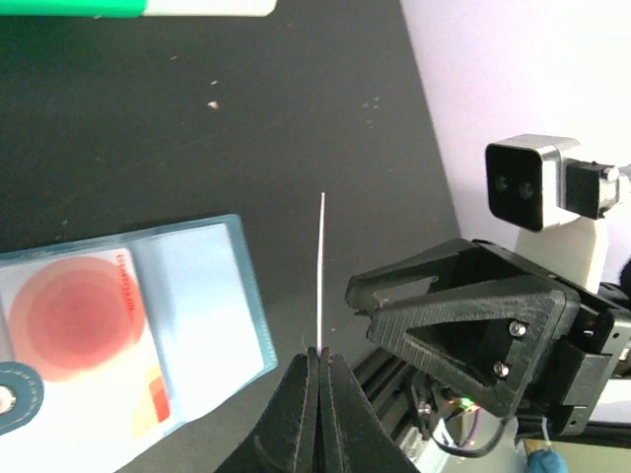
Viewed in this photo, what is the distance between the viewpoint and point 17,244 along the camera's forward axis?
16.0 cm

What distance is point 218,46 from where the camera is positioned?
0.279 metres

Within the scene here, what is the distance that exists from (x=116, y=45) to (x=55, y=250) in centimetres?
12.2

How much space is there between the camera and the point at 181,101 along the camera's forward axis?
0.798 ft

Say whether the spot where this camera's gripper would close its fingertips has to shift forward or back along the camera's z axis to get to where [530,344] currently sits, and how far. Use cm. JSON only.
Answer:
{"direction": "forward", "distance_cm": 6.9}

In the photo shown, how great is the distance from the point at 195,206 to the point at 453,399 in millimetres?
391

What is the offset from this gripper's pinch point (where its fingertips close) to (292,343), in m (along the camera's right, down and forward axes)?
(-0.018, 0.042, 0.186)

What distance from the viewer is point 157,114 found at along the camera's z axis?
227 millimetres

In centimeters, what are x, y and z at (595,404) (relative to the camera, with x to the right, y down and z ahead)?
(12.2, 7.2, 16.7)

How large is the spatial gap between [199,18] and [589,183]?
0.261 m

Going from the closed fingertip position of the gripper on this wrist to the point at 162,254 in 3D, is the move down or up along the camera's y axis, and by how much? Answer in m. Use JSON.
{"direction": "up", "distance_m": 0.025}

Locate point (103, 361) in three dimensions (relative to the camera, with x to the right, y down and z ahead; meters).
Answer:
(-0.092, 0.052, 0.166)

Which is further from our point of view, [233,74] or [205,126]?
[233,74]

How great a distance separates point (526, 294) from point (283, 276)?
0.556ft

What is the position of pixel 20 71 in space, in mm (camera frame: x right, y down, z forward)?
(-134, -76, 174)

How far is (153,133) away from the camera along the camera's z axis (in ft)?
0.730

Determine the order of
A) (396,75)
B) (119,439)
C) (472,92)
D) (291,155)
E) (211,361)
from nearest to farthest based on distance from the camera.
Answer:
(119,439) < (211,361) < (291,155) < (396,75) < (472,92)

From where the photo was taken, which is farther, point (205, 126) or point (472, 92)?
point (472, 92)

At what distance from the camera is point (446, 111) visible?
0.717 metres

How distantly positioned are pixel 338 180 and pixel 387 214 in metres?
0.100

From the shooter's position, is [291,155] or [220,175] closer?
[220,175]

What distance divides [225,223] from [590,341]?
0.657ft

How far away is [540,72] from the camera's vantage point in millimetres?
630

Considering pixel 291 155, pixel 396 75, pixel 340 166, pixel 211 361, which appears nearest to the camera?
pixel 211 361

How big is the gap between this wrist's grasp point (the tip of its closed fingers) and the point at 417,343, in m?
0.089

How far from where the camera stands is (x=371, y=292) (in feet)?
0.668

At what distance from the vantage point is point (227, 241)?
0.238 meters
